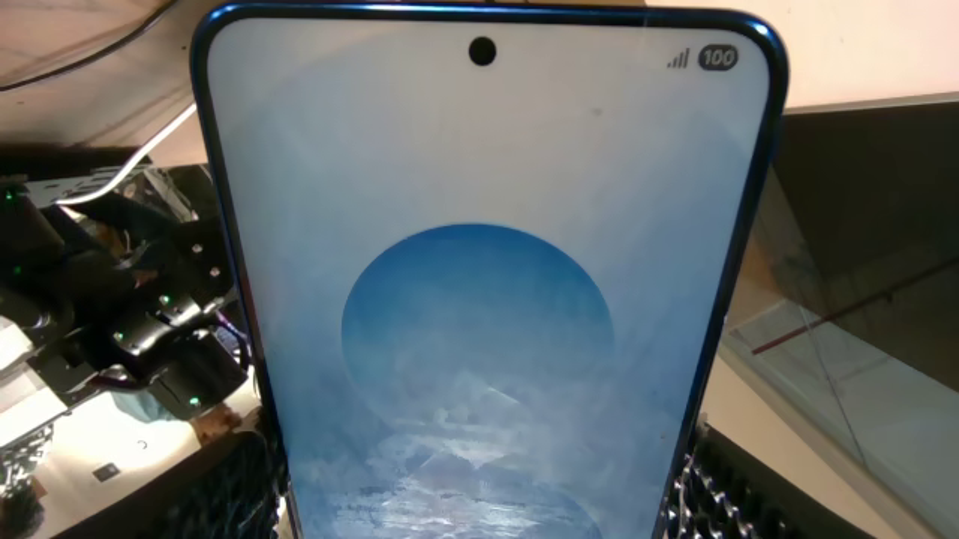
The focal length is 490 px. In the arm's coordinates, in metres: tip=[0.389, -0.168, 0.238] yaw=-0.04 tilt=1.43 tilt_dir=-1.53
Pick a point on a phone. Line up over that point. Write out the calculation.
Phone: pixel (490, 162)
Where the gripper would land: (478, 442)
Offset right in the image: about 0.031 m
Offset up in the image: about 0.011 m
Image right, in the arm's axes = (cos(yaw), sin(yaw)) = (cos(-0.04), sin(-0.04)) = (0.999, -0.040)
Image up, in the arm's axes = (-sin(yaw), cos(yaw)) = (0.040, 0.999)
Move = offset right * image right + offset up * image up = 0.031 * (0.999, -0.040) + 0.011 * (0.040, 0.999) = (0.031, 0.010) m
Target = tip + move = (0.389, -0.168) + (0.031, 0.010) = (0.420, -0.158) m
Distance to move = sqrt(0.031^2 + 0.010^2) = 0.033 m
Lined up before moving (within 0.02 m)? 0.033 >= 0.02, so no
